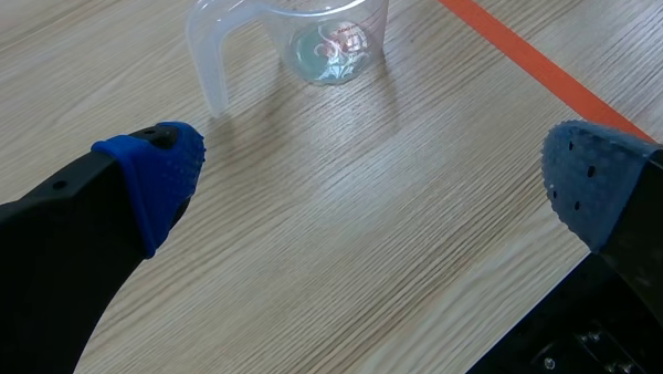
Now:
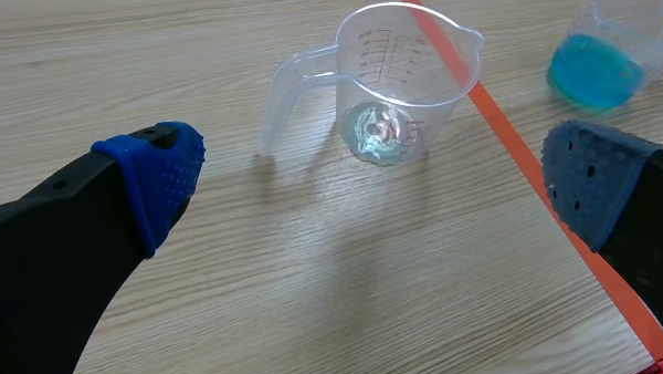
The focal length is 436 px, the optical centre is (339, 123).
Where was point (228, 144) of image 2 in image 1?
[179, 117]
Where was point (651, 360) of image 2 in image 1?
hidden
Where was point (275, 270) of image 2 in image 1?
[263, 223]
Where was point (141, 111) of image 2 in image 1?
[83, 115]
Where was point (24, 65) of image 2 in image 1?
out of view
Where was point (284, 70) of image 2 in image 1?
[194, 22]
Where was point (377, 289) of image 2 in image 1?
[369, 207]
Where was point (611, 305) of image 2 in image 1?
hidden
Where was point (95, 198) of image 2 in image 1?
on the gripper
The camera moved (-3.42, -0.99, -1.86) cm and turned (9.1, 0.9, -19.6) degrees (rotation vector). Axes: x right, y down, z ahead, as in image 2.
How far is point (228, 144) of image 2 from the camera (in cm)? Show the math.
In image 1: (179, 117)
Lens distortion: small
Without the rotation = (179, 117) rotated by (-9.1, -0.9, 19.6) degrees = (171, 130)
Parallax in x = 171 - 228 = -57 px
Pixels from centre = 171 - 339 = -168 px
Depth = (focal length * move right - pixels from centre * move ahead) / parallax = (436 * (-3.42) - (-168) * (-1.86)) / (-57) = (-1491.12 - 312.48) / (-57) = -1803.6 / (-57) = 31.6 cm
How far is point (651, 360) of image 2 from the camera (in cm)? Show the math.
In image 1: hidden, so can't triangulate
Depth: about 26.1 cm
